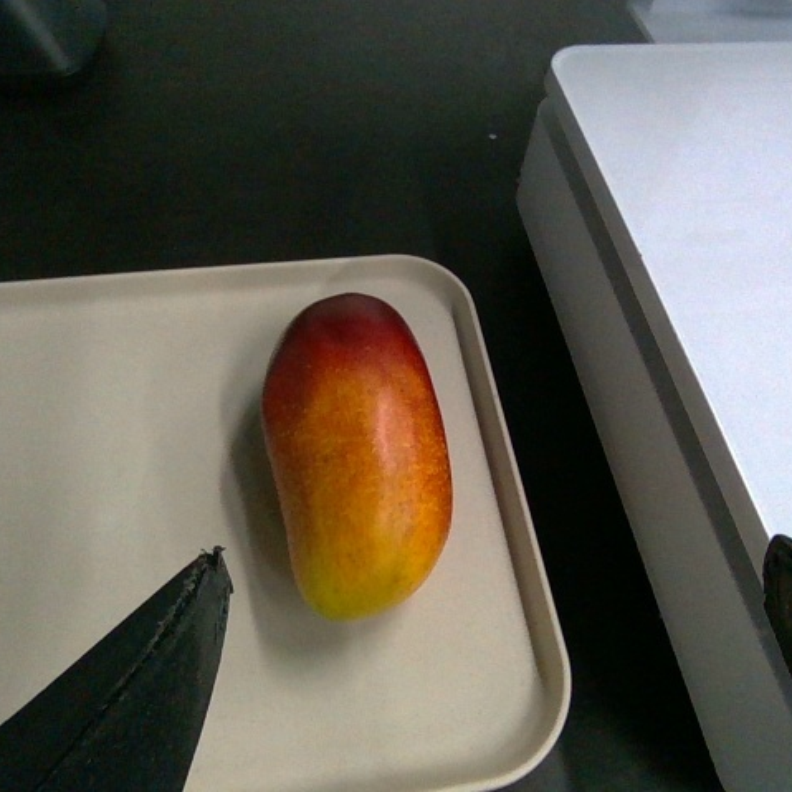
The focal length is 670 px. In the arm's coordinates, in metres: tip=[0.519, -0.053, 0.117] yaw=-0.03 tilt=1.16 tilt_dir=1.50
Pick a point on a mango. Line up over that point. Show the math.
Mango: at (349, 410)
Where the gripper would land: (434, 731)
Offset right in the image ~ -0.029 m
Offset up in the image ~ 0.083 m
Image right, in the arm's axes = (cos(yaw), sin(yaw)) = (cos(-0.03), sin(-0.03)) = (1.000, -0.030)
Image up, in the arm's axes = (-sin(yaw), cos(yaw)) = (0.030, 1.000)
Move = offset right * image right + offset up * image up = -0.029 * (1.000, -0.030) + 0.083 * (0.030, 1.000) = (-0.027, 0.084) m
Target = tip + move = (0.519, -0.053) + (-0.027, 0.084) = (0.492, 0.031) m
Distance to move = sqrt((-0.027)**2 + 0.084**2) = 0.088 m
Lined up already (within 0.02 m)? 0.088 >= 0.02, so no
